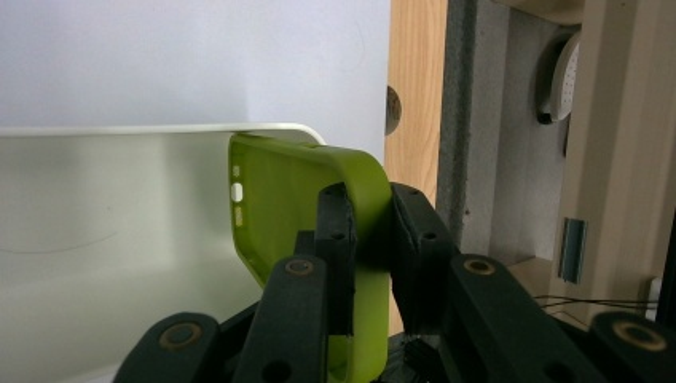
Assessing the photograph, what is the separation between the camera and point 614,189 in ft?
3.404

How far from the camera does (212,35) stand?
0.223 m

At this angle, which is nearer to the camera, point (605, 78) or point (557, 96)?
point (605, 78)

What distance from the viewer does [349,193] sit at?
0.090 m

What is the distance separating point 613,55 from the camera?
3.353ft

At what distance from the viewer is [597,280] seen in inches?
42.83

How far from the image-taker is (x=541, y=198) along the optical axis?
1748 millimetres

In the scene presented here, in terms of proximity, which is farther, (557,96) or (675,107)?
(557,96)

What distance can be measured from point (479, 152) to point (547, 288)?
24.91 inches

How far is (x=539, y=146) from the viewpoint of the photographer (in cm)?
166.4

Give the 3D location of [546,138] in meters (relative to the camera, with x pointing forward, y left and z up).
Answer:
(1.689, -1.024, 0.260)

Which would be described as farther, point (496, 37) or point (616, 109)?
point (496, 37)

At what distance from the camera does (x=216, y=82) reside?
228 mm

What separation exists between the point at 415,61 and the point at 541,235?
5.879 ft

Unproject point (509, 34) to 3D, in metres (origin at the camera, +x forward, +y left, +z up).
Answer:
(1.415, -0.707, 0.644)

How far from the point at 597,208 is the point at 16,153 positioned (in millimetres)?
1334

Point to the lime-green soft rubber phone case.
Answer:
(294, 209)
